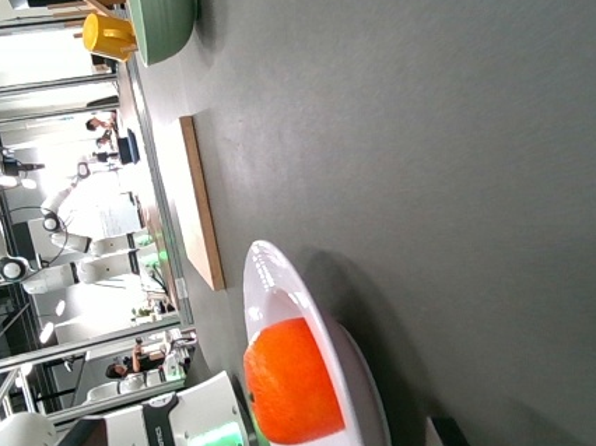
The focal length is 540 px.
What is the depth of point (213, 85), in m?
0.530
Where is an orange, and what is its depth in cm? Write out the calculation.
Position in the image: (295, 408)
Edges: (267, 328), (307, 441)
Apparent size = sqrt((307 - 267)^2 + (441 - 328)^2) = 120 px
Actual size: about 6.3 cm
Depth = focal length * actual size / apparent size = 540 * 6.3 / 120 = 28.4 cm
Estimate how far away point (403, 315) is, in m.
0.242
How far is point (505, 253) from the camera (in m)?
0.165
